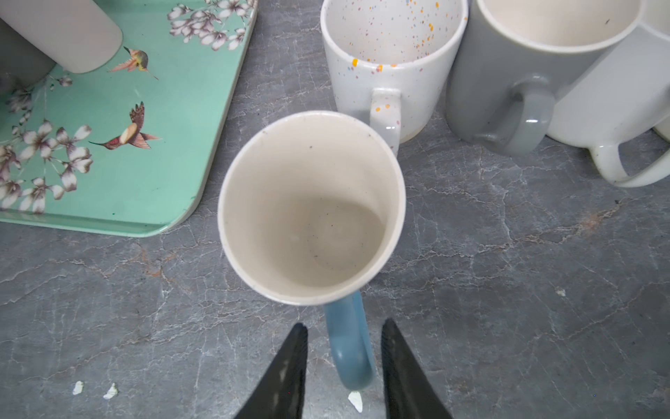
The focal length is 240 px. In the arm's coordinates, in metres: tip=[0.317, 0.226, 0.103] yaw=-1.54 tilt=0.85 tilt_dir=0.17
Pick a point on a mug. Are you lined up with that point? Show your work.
Mug: pixel (531, 45)
Where the gripper would land if it went straight down: (340, 335)
Error right in the image ≈ 0.098 m
Error up in the image ≈ 0.122 m
Image right, in the arm's axes = (cos(yaw), sin(yaw)) = (cos(-1.54), sin(-1.54)) = (0.031, -1.000)
Image up, in the arm's axes = (-sin(yaw), cos(yaw)) = (1.000, 0.031)
Move = error right · image right + error up · image up = 0.098 · (0.031, -1.000) + 0.122 · (1.000, 0.031) = (0.125, -0.094) m
Target = tip + move = (0.317, 0.226) + (0.125, -0.094) = (0.442, 0.132) m
Distance to move = √(0.125² + (-0.094)²) = 0.156 m
Lined up (within 0.02 m)? 0.156 ≥ 0.02, so no
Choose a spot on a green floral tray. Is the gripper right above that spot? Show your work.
Green floral tray: pixel (110, 136)
Where the gripper would land if it went straight down: (340, 335)
Error right in the image ≈ -0.264 m
Error up in the image ≈ 0.170 m
Image right, in the arm's axes = (cos(yaw), sin(yaw)) = (cos(-1.54), sin(-1.54)) = (0.031, -1.000)
Image up, in the arm's axes = (-sin(yaw), cos(yaw)) = (1.000, 0.031)
Move = error right · image right + error up · image up = -0.264 · (0.031, -1.000) + 0.170 · (1.000, 0.031) = (0.162, 0.269) m
Target = tip + move = (0.317, 0.226) + (0.162, 0.269) = (0.479, 0.495) m
Distance to move = √(0.162² + 0.269²) = 0.314 m
Lined up (within 0.02 m)? 0.314 ≥ 0.02, so no
